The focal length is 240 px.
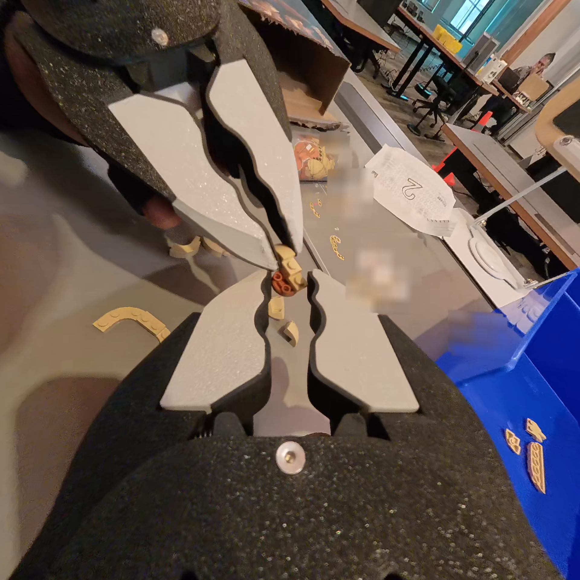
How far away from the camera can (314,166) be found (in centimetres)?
28.6

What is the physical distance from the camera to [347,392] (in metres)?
0.067

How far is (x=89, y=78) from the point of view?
0.302 feet

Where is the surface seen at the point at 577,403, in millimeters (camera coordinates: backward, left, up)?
(-308, -364, -144)

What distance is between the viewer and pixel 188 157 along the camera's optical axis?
0.341 ft

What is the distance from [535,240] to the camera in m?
1.443

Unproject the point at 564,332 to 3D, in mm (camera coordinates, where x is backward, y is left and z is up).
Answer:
(-302, -340, -53)

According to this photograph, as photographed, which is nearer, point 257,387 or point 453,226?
point 257,387

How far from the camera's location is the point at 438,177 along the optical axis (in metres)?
0.427

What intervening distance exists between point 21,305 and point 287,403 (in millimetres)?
173

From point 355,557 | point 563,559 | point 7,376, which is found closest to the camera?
point 355,557

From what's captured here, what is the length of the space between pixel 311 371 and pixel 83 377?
140mm

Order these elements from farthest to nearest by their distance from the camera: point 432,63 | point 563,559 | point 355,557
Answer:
point 432,63
point 563,559
point 355,557

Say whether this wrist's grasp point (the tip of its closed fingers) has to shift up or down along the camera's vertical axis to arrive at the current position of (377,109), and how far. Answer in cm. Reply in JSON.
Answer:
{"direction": "up", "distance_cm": 42.1}

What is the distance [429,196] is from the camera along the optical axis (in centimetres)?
41.8

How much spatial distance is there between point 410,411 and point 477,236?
1.706ft

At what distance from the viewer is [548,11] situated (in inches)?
146.81

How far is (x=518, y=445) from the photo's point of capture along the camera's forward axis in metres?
0.244

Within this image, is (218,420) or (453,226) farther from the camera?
(453,226)

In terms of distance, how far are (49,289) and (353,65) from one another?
2.911 meters

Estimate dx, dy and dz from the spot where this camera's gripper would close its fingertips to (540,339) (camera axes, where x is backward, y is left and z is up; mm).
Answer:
(-177, -331, -75)

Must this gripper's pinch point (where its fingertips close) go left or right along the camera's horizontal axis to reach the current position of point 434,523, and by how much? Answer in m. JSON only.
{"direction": "right", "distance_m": 0.025}

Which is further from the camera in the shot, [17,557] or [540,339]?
[540,339]

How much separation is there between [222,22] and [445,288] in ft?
1.167

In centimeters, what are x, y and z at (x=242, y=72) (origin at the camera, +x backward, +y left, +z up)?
(-11.2, 2.2, 10.0)

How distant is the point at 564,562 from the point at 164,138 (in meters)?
0.422

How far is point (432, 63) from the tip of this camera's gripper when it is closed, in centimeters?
679.2
